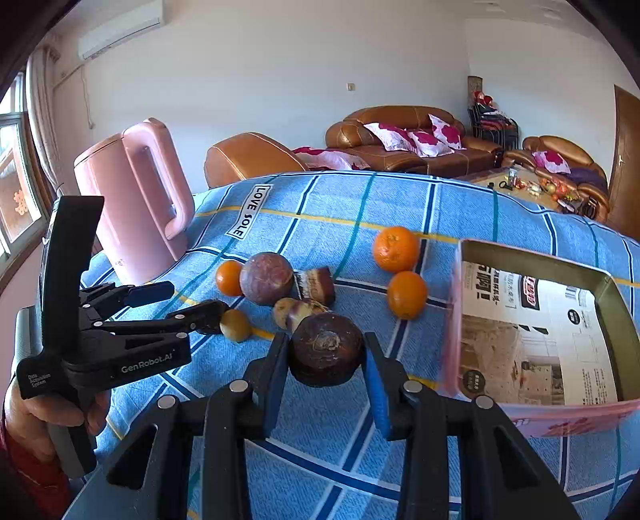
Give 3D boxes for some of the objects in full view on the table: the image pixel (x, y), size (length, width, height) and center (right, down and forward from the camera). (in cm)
1. orange fruit: [407, 293]; [3.1, 3.0, 2.9]; [7.1, 3.1, 18.9] cm

